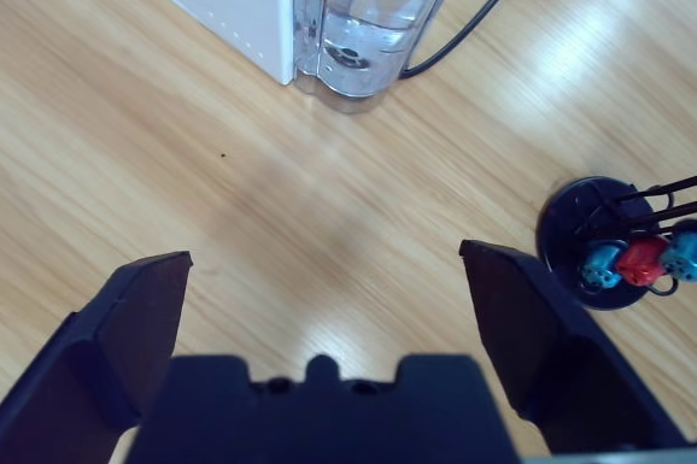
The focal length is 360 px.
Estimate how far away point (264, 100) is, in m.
0.29
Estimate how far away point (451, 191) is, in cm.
29.3
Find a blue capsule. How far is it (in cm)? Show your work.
Pixel: (679, 259)
Edge pixels: (678, 233), (678, 279)
Span in the image = 279 − 233 = 46 px
Real span ≈ 2.7 cm
Distance from the camera = focal length × real span ÷ span in the image = 360 × 2.7 ÷ 46 = 21.1 cm
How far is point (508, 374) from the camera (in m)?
0.09
